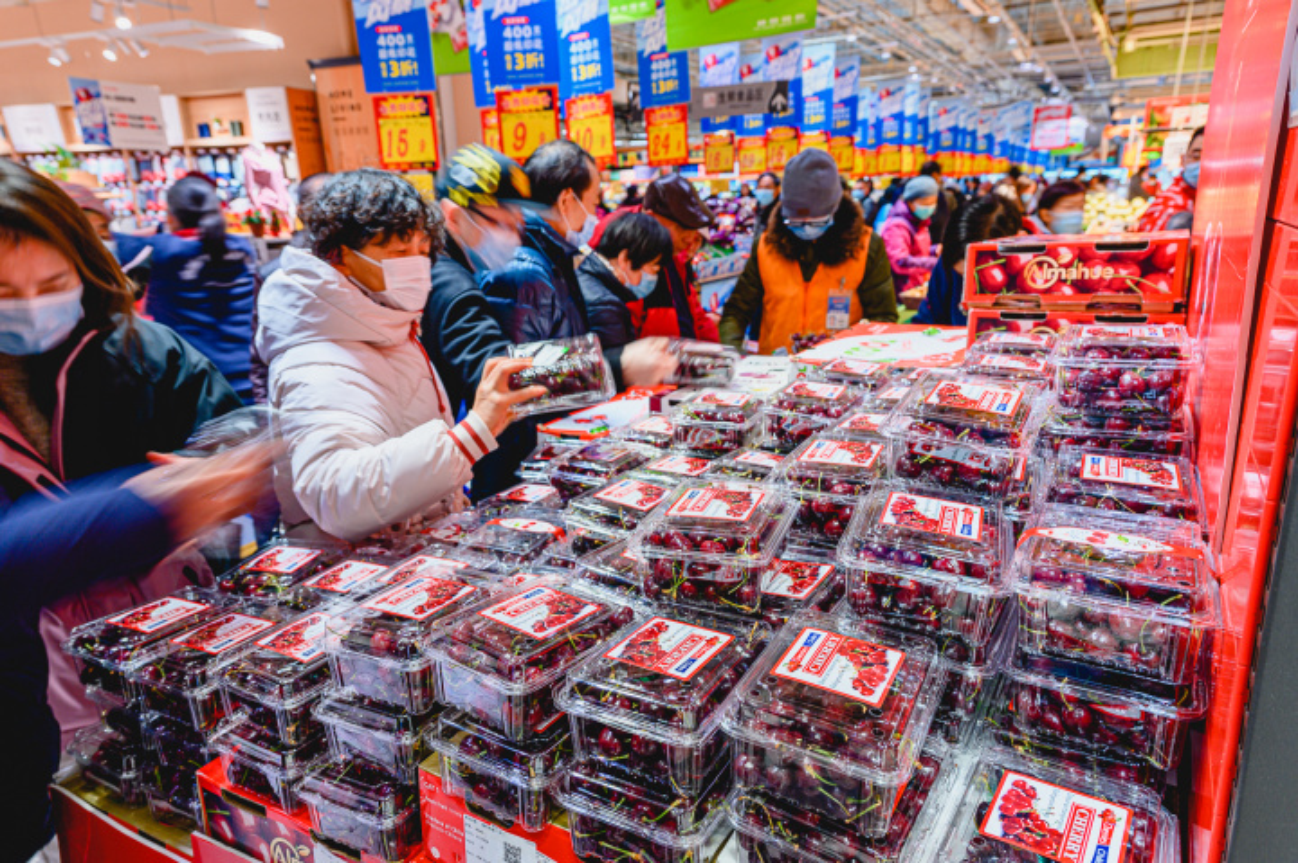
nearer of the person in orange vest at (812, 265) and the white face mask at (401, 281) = The white face mask.
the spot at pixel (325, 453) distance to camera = 137 centimeters.
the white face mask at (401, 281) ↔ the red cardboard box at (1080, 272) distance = 131 centimeters.
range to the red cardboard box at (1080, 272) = 173 centimeters.
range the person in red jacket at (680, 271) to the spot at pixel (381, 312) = 149 centimeters.
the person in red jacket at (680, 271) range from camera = 284 centimeters.
